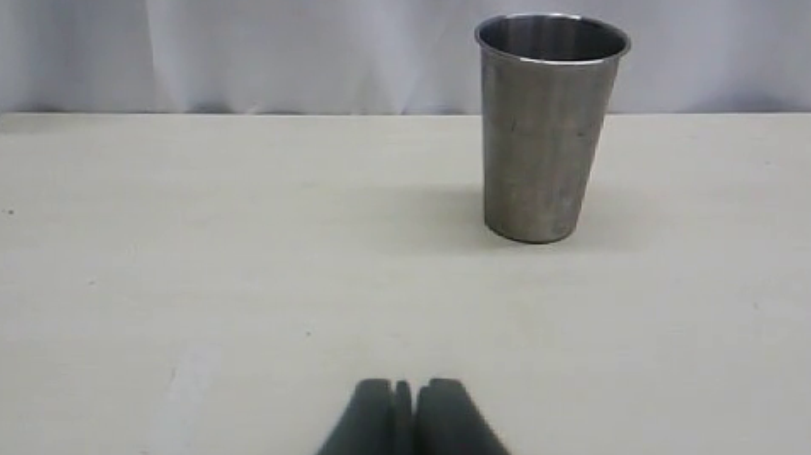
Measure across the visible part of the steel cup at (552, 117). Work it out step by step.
Physical size ≈ 13.6 cm
Opposite edges: (552, 14), (552, 241)
Apparent size = 241 - 14 = 227 px
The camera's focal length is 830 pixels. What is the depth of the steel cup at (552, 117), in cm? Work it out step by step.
Distance = focal length × physical size / apparent size = 830 × 13.6 / 227 = 49.7 cm
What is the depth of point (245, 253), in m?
0.49
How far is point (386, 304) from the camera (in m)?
0.45
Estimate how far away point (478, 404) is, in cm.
38.6
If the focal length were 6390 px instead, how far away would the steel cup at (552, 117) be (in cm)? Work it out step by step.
Distance = focal length × physical size / apparent size = 6390 × 13.6 / 227 = 382.8 cm
